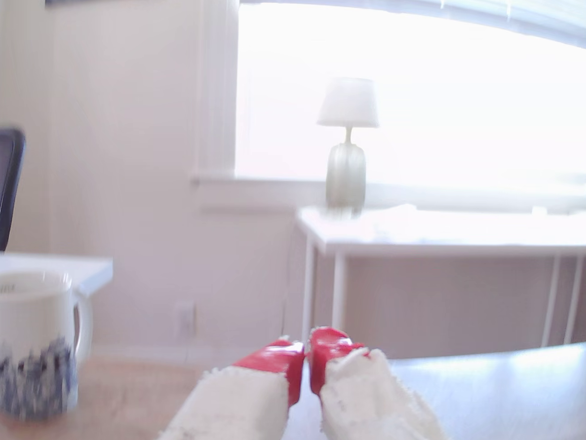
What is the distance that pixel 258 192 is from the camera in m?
1.875

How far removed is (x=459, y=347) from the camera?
6.491 ft

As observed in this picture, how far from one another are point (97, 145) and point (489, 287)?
4.958 ft

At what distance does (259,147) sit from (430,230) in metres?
0.682

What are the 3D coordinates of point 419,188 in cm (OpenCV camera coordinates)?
(44.8, -11.3, 191.5)

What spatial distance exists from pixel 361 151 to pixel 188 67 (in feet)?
2.123

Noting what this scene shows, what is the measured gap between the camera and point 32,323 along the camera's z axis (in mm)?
397

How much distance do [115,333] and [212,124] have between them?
84.0 centimetres

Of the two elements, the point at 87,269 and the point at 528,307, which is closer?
the point at 87,269

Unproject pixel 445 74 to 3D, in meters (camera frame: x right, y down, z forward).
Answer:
(0.551, -0.524, 1.851)

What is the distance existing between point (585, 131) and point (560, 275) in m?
0.599

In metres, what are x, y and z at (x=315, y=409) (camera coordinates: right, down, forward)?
(0.022, 0.170, 0.473)

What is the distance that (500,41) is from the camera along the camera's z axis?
6.022ft

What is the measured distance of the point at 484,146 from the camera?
1909 millimetres

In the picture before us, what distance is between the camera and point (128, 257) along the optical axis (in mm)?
1885

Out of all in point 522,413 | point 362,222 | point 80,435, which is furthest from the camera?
point 362,222

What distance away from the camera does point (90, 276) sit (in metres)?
0.913

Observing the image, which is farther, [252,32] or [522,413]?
[252,32]

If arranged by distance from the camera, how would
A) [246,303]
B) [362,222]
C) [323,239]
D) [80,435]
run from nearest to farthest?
[80,435]
[323,239]
[362,222]
[246,303]

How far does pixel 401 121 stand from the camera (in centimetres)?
187.5

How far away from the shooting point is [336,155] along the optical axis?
1.679 metres

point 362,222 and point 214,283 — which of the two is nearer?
point 362,222

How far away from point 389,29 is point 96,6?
1.038 meters
